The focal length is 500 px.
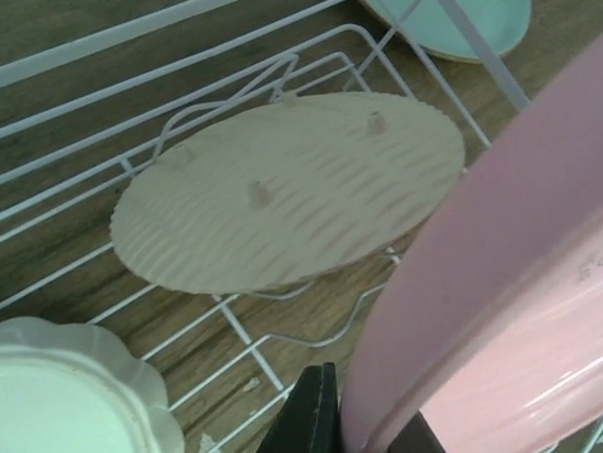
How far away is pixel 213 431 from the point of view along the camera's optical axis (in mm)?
289

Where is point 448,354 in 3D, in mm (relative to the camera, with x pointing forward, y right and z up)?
(55, 16, -14)

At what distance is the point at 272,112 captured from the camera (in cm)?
28.3

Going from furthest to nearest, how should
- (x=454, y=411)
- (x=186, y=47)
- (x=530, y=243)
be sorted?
(x=186, y=47) → (x=454, y=411) → (x=530, y=243)

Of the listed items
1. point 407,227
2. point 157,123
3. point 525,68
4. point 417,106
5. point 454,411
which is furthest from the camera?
point 525,68

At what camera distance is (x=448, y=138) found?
0.766 ft

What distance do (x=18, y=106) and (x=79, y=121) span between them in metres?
0.03

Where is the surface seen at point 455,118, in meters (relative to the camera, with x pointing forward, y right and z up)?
(0.409, 0.130, 0.091)

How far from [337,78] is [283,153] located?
169 mm

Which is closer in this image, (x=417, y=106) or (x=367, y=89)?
(x=417, y=106)

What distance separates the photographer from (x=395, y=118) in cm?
24.6

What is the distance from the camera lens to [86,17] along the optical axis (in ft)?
1.10

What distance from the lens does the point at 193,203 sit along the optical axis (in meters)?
0.23

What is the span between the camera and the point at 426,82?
0.41m

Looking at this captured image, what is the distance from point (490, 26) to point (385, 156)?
298 millimetres

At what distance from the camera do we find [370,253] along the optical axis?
0.611 ft

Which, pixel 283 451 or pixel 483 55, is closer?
pixel 283 451

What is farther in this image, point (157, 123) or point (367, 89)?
point (367, 89)

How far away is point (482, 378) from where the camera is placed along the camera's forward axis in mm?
122

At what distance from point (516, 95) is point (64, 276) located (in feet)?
0.90

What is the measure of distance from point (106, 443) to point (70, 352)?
4.1 cm

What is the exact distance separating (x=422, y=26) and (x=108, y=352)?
343 mm

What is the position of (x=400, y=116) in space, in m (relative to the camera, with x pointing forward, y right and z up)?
(0.247, 0.050, 0.055)
